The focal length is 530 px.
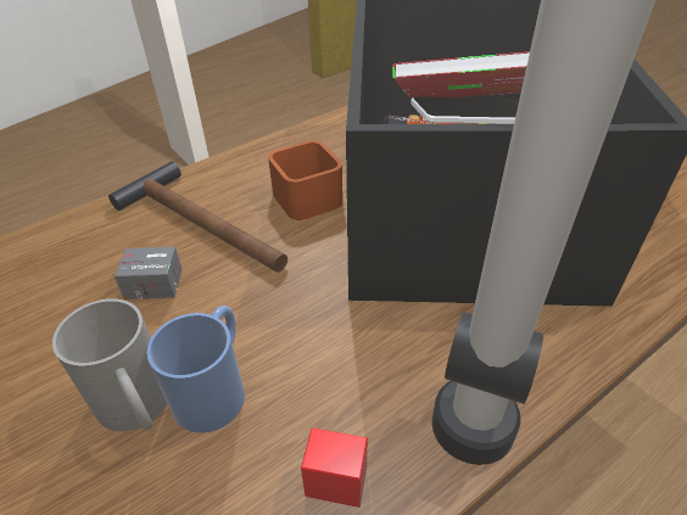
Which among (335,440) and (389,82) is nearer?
(335,440)

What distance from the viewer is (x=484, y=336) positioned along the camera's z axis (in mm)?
377

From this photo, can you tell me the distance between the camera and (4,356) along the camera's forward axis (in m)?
0.57

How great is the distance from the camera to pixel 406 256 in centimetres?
56.9

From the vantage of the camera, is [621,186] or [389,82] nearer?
[621,186]

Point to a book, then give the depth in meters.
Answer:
[463,76], 0.515 meters

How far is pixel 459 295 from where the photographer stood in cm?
60.6

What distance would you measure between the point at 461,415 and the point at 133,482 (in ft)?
0.97

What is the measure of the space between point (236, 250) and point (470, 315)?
0.37m

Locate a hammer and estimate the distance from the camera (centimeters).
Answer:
[195, 214], 71.2 centimeters

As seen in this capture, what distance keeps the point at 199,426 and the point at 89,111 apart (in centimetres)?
245.2

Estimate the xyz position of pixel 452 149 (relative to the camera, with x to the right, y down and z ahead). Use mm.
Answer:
(98, -98, 481)

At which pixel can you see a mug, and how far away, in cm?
(104, 378), 44.0 cm

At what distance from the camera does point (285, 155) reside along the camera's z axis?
29.93 inches

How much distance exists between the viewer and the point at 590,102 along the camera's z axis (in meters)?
0.24

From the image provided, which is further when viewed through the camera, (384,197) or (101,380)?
(384,197)

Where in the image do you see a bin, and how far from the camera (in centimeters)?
(311, 189), 71.0 centimeters

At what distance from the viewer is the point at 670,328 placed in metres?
0.58

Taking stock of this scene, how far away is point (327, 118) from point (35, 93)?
2.12 metres

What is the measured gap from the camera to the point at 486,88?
62.2 centimetres

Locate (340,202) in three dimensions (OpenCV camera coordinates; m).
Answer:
(-0.004, -0.078, 0.753)
